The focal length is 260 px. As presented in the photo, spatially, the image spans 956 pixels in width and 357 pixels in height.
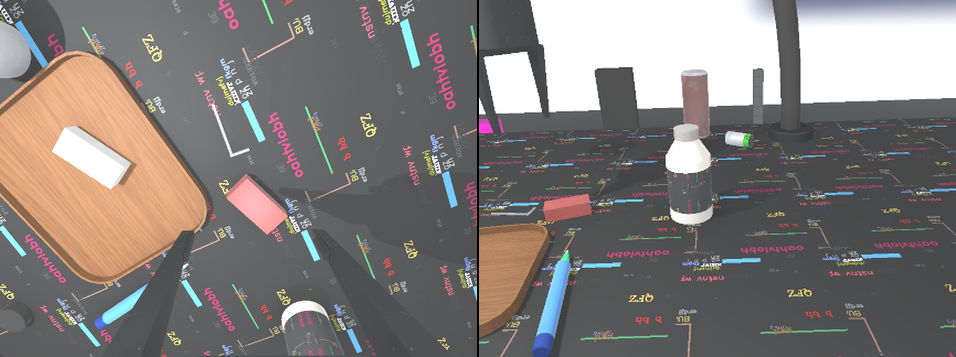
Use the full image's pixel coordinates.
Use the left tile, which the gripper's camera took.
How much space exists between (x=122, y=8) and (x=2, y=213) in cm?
25.1

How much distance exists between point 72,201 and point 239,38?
0.766 ft

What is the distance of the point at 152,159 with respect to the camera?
0.26 meters

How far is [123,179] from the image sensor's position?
10.30 inches

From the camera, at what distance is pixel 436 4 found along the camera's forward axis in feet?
0.74

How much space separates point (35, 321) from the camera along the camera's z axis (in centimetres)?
31.7

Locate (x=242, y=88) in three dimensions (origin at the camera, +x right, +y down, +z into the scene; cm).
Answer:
(0.4, -8.3, 24.1)

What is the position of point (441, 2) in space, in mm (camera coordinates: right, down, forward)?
(169, -148, 224)

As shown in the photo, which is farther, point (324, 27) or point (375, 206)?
point (375, 206)

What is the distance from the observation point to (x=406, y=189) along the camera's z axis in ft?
0.89

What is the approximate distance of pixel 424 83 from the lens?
24.3cm

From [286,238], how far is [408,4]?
23.9cm

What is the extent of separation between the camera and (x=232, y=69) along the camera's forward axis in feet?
0.77

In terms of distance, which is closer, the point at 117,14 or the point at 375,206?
the point at 117,14

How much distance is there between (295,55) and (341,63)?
42 mm

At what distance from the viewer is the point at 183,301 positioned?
0.31 metres
